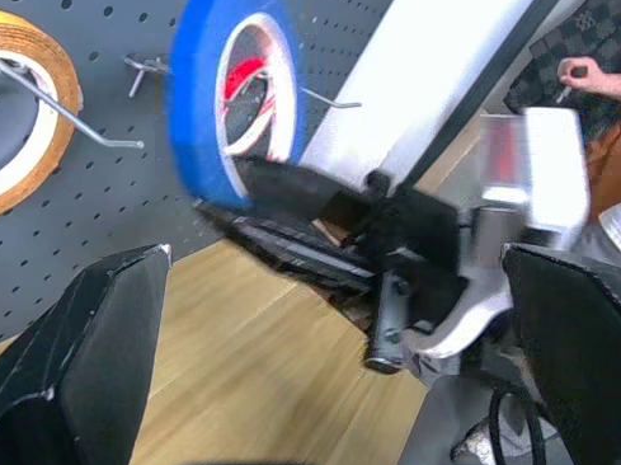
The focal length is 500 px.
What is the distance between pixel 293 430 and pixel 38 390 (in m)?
0.363

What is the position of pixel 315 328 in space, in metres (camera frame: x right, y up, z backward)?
(0.005, -0.096, -0.504)

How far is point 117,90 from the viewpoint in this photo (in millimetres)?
279

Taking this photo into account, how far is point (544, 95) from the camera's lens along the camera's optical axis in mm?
1118

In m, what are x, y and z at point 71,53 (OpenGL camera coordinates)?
(-0.117, 0.088, -0.239)

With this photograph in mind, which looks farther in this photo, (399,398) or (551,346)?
(399,398)

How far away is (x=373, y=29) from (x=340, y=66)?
0.197ft

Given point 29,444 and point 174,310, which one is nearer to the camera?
point 29,444

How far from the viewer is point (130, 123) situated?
30.7cm

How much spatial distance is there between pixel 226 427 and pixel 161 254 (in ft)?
0.971

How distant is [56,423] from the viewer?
0.061m

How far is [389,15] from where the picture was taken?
0.584 meters

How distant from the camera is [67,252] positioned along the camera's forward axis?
347 millimetres

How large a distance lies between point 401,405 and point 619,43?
97.9cm

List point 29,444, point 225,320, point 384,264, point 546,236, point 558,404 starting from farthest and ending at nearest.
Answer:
point 225,320 → point 384,264 → point 546,236 → point 558,404 → point 29,444

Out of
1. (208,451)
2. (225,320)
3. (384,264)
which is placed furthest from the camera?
(225,320)

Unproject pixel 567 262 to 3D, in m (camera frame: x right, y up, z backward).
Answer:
(0.045, -0.005, -0.088)

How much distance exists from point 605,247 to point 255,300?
0.831 meters

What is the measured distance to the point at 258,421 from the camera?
15.10 inches

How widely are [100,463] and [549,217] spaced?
129 millimetres

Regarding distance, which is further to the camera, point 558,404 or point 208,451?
point 208,451

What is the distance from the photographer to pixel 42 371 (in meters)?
0.062

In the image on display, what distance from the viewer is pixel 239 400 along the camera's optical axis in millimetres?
388
